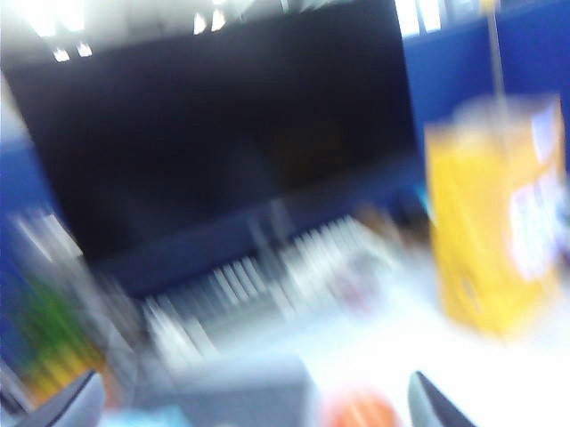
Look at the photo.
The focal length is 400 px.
(1) What's the straight distance from pixel <556, 367> over to the orange at <360, 411>? Answer in centimetres.
Solution: 24.3
(2) Find the distance between the orange at <360, 411> and the camera. Answer in centimetres.
Solution: 37.3
(3) Depth of pixel <256, 259> from the viewer? Answer in centimetres.
Solution: 84.0
(4) How do pixel <345, 208> and pixel <475, 142> compare, which is closer to the camera?
Solution: pixel <475, 142>
(5) When you look at this picture and think about how far things are from the camera, which would you say is nearer, pixel <415, 316> or pixel <556, 367>?
Solution: pixel <556, 367>
(6) Give the 3D distance separating pixel <475, 142> and pixel <256, 259>. Answer in centimetres.
Solution: 51.2
(7) What is the distance between pixel <155, 149> and pixel <345, 208>, measured point to point? Answer in centimetres.
Solution: 46.2
(8) Pick the nearer of pixel <155, 149> and pixel <535, 115>.
Solution: pixel <535, 115>
